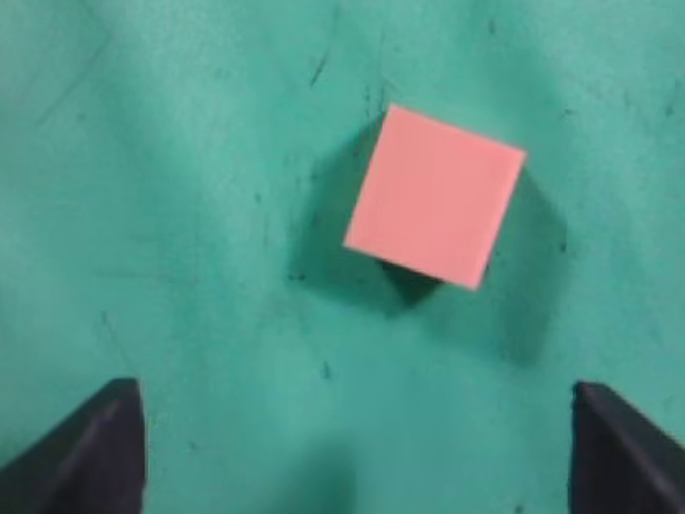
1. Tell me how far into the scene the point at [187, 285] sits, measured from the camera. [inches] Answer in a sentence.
Seen from the camera, the point at [187, 285] lies at a depth of 7.7 in.
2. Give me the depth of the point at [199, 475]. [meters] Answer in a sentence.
The point at [199, 475] lies at roughly 0.206 m from the camera.
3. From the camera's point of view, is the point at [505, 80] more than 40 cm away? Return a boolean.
False
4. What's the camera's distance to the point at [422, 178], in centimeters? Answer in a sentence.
In camera coordinates, the point at [422, 178] has a depth of 15.8 cm.
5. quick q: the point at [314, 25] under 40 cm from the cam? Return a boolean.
True
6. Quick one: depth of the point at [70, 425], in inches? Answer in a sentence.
The camera sees the point at [70, 425] at a depth of 4.0 in.
